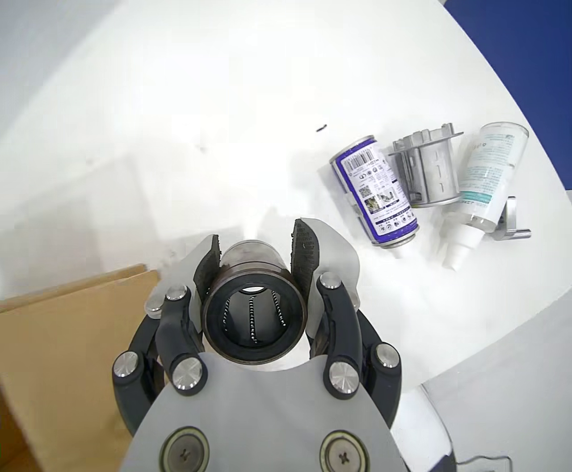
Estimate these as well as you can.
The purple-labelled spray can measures 4 centimeters across.
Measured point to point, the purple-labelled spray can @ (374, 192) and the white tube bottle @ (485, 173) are 10 centimeters apart.
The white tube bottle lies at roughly 17 centimeters from the camera.
